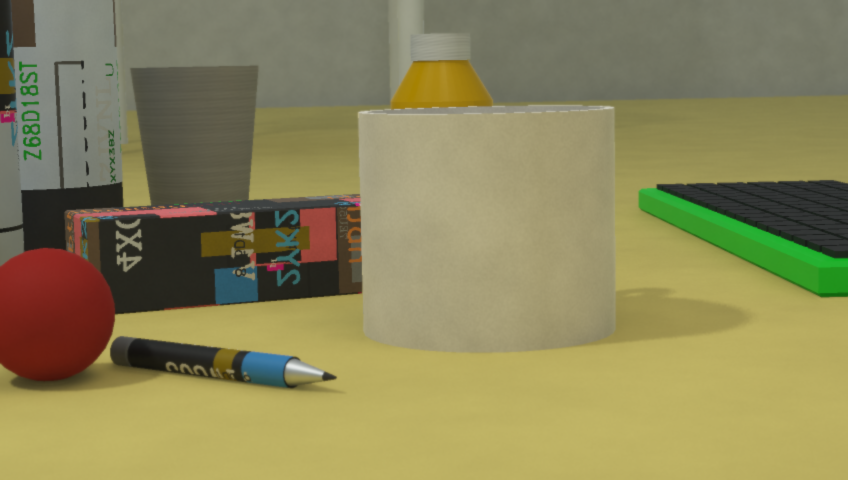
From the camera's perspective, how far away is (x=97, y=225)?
1.820 feet

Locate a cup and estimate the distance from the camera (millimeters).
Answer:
[196,131], 762 millimeters

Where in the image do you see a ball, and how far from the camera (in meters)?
[53,314], 0.422 meters

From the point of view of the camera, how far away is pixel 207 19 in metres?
3.736

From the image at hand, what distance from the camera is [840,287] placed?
1.856 ft

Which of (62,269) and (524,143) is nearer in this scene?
(62,269)

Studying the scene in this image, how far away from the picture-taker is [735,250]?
687 mm

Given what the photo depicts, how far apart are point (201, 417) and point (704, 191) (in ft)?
1.696

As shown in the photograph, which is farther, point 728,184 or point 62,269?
point 728,184

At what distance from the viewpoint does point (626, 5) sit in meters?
3.784

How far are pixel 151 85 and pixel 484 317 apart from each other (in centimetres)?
35.0

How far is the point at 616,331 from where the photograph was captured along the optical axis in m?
0.504

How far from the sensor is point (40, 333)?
42.1cm

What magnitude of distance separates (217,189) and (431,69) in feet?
0.447

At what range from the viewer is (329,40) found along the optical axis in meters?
3.757

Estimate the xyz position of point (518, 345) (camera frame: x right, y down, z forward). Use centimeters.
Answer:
(3.0, 3.4, 47.2)

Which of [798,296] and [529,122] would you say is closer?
[529,122]

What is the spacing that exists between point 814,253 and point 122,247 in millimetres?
274

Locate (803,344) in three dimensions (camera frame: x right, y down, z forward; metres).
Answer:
(0.123, 0.034, 0.474)
